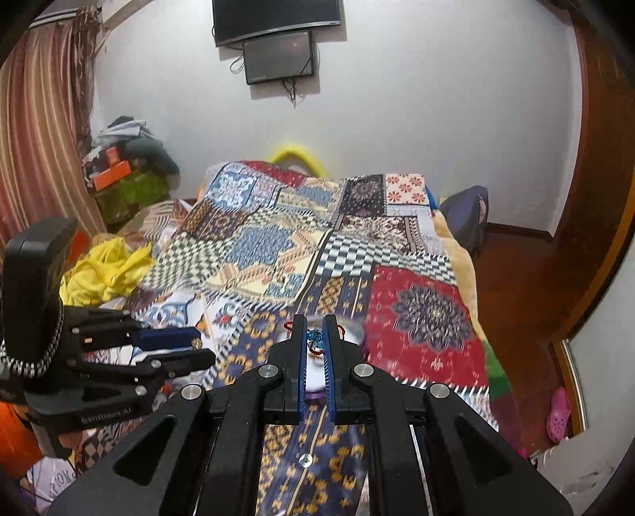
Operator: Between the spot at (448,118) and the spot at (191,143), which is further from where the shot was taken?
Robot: The spot at (191,143).
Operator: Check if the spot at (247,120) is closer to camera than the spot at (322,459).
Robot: No.
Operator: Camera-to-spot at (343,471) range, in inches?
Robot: 5.8 inches.
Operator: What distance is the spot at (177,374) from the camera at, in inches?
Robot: 5.2 inches.
